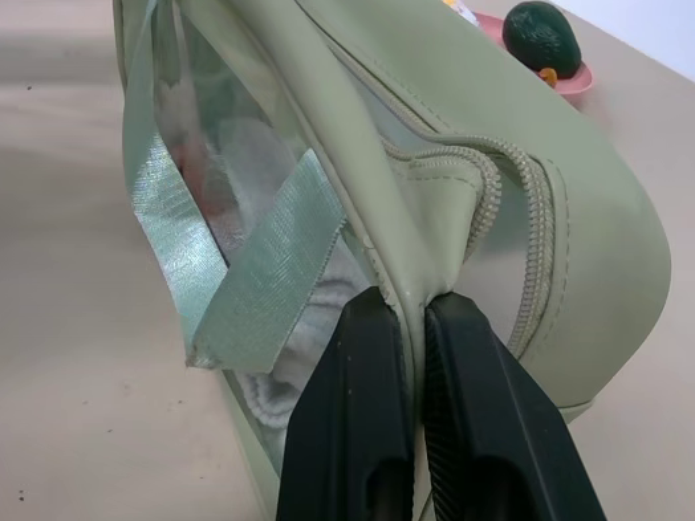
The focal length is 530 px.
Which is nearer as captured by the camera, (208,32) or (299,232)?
(299,232)

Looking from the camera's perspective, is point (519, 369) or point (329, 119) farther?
point (329, 119)

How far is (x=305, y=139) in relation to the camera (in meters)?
0.106

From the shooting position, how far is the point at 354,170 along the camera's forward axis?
0.096 meters

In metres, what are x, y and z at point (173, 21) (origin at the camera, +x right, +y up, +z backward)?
(-0.060, 0.083, -0.179)

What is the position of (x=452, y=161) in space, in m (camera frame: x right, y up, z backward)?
(0.021, 0.020, -0.102)

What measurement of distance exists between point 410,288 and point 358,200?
0.064 ft

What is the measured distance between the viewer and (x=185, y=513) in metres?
0.187

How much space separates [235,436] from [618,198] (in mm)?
165

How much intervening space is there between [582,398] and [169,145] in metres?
0.169

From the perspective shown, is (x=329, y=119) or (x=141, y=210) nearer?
(x=329, y=119)

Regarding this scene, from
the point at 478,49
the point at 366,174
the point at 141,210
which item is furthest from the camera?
the point at 141,210

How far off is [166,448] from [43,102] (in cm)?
25.2

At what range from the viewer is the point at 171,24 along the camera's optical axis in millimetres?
180

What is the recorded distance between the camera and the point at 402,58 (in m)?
0.138

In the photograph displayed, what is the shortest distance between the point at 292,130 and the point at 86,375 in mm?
157

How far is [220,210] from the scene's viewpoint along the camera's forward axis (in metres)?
0.192

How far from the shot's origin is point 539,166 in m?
0.102

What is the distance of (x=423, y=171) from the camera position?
0.104m

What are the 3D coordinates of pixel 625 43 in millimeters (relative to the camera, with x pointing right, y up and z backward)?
(333, 261, -613)

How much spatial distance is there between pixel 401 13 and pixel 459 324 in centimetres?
10.5

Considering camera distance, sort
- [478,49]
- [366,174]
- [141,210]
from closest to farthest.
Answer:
1. [366,174]
2. [478,49]
3. [141,210]

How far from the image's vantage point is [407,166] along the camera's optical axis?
106mm
